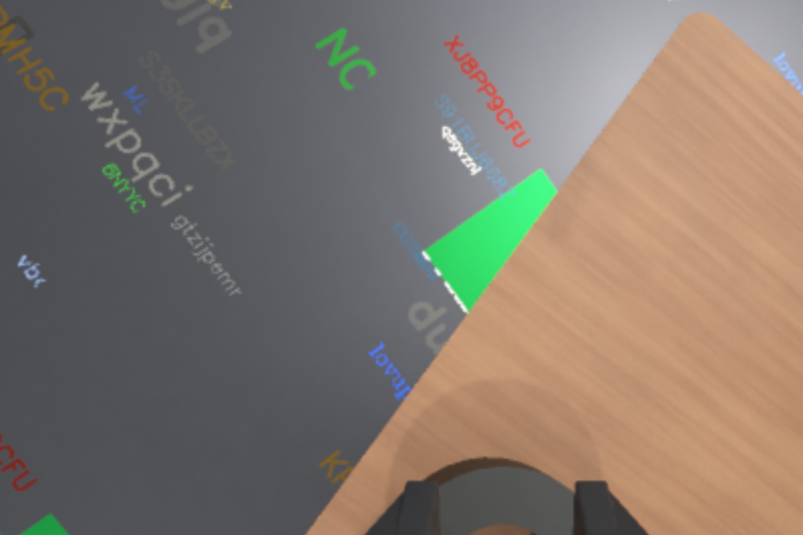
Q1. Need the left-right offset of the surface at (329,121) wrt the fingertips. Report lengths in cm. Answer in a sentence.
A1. The sideways correction needed to align the end effector with the surface at (329,121) is 4.9 cm to the left.

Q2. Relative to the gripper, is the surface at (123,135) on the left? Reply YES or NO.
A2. YES.

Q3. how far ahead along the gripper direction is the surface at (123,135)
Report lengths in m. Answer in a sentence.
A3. The fingertips would draw even with the surface at (123,135) after a forward move of 0.068 m.

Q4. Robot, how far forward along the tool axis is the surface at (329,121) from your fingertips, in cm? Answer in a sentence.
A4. Measured along the approach axis, the fingertips are short of the surface at (329,121) by 8.2 cm.

